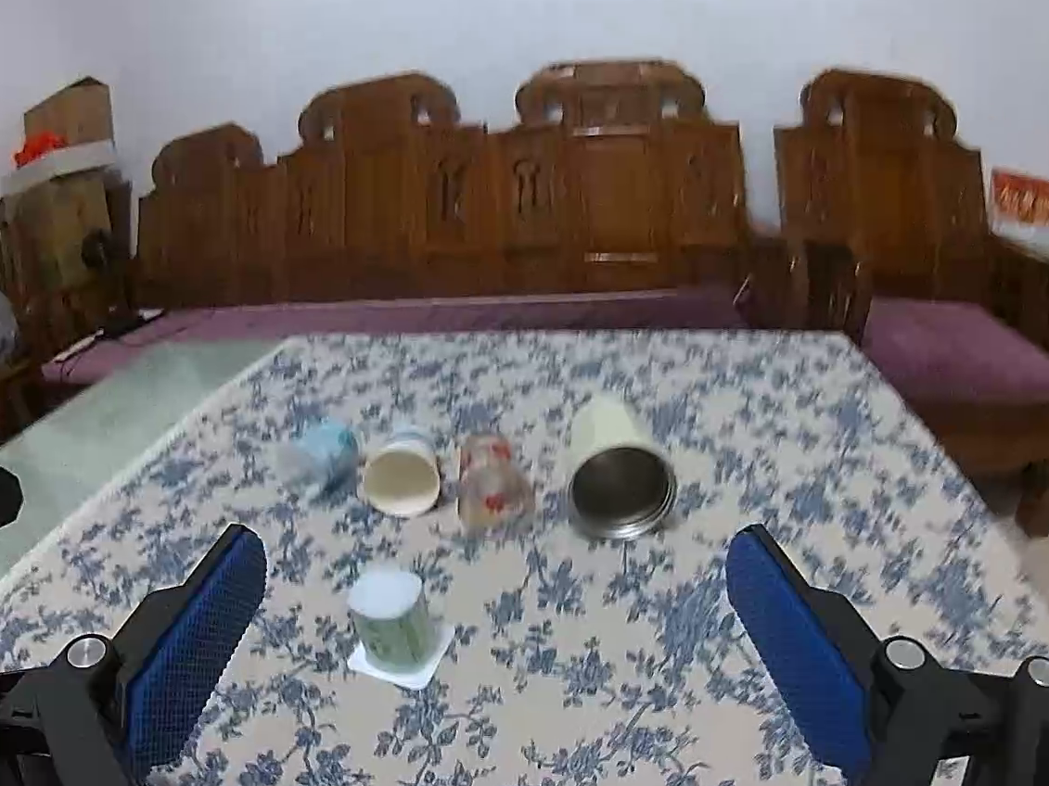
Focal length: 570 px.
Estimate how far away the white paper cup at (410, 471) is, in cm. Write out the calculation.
Physical size ≈ 7.1 cm
Opposite edges: (363, 471), (440, 471)
Size in the image = 440 − 363 = 77 px
Distance = focal length × physical size / size in the image = 570 × 7.1 / 77 = 52.6 cm
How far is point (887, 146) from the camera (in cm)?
123.6
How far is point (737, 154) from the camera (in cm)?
137.0
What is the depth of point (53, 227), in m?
1.55
